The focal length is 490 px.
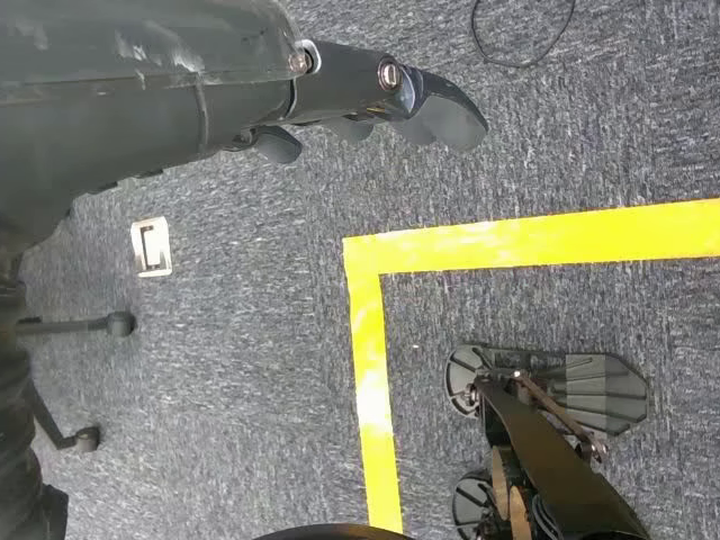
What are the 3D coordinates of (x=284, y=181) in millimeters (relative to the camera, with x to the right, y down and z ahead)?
(-118, -138, 755)

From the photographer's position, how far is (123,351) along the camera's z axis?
1.040m

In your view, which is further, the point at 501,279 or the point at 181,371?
the point at 181,371

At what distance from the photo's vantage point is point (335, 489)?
0.771 metres

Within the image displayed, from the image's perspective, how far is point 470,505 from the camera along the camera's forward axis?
0.631 meters

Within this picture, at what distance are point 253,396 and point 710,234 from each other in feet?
2.282

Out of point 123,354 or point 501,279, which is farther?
point 123,354

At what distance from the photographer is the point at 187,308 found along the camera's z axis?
911 mm

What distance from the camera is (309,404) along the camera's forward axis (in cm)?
77.9

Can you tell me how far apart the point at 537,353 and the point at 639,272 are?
0.143m

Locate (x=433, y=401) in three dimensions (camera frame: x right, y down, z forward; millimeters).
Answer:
(100, 178, 661)

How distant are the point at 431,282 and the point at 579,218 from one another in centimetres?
19.6

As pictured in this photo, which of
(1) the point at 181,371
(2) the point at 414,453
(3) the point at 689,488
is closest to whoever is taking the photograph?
(3) the point at 689,488

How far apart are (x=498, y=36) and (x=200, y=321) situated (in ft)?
2.208

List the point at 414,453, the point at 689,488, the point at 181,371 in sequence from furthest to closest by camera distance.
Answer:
the point at 181,371 → the point at 414,453 → the point at 689,488

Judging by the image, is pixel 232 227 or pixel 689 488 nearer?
pixel 689 488

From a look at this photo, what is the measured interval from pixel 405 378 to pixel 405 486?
163 mm

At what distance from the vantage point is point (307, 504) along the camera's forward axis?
80.7 centimetres

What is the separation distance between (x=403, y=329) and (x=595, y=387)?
249 millimetres

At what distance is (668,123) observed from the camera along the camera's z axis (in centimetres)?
48.8

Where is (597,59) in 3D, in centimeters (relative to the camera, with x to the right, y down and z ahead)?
(25.4, -22.5, 51.3)

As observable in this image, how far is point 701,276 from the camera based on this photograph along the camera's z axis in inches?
19.13

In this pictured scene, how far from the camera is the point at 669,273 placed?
500mm
